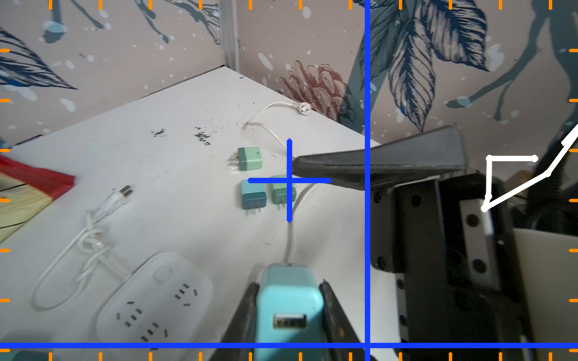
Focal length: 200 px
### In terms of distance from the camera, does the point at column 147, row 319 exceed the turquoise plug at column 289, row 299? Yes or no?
Yes.

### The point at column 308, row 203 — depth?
38 centimeters.

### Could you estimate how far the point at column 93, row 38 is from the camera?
42 centimeters.

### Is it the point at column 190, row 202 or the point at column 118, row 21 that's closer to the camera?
The point at column 190, row 202.

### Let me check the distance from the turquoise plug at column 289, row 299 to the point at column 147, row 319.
23 centimeters.

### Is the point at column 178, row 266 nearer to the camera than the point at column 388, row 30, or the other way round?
The point at column 178, row 266.

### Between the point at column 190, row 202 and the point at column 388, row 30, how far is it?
51 centimeters.

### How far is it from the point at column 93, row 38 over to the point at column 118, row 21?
6 centimeters.

